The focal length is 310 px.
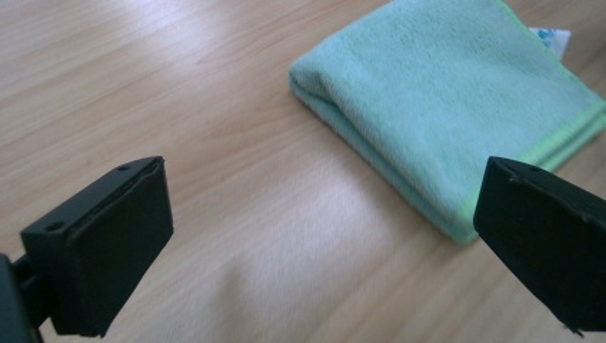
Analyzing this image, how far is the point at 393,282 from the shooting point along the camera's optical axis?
0.427 ft

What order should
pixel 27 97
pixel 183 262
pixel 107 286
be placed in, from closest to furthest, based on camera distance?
1. pixel 107 286
2. pixel 183 262
3. pixel 27 97

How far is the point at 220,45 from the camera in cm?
20.3

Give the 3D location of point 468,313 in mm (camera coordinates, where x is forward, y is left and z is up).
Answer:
(124, -66, -57)

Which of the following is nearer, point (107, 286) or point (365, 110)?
point (107, 286)

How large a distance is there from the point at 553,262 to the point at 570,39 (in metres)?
0.214

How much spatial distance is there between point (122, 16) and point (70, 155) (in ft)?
0.382

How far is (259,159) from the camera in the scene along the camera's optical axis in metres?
0.160

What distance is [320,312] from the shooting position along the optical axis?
12.5cm

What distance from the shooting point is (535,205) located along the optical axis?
65 millimetres

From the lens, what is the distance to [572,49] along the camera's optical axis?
197mm

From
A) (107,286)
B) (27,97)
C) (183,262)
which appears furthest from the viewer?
(27,97)

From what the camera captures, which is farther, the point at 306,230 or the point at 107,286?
the point at 306,230

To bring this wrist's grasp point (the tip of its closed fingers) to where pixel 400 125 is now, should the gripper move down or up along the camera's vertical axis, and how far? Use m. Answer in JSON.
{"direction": "up", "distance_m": 0.024}

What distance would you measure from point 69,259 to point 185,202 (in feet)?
0.316

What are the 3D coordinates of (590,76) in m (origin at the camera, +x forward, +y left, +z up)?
(0.185, -0.173, 0.057)

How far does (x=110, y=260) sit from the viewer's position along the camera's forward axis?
0.207 feet

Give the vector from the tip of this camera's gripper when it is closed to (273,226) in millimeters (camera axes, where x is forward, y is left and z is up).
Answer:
(31, 23, -23)

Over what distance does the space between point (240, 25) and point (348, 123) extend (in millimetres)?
113

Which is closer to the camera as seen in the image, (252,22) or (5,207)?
(5,207)

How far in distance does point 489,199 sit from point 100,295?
0.296 ft

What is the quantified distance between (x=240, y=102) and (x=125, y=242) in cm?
12.5

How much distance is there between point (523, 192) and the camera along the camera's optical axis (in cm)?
6.7

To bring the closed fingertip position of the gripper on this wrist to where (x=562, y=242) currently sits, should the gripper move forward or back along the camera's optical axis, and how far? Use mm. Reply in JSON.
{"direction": "back", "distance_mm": 52}

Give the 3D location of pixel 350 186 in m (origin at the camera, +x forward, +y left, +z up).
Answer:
(0.152, -0.023, -0.007)

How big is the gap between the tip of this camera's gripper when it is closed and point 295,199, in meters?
0.042

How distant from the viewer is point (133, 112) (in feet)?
0.581
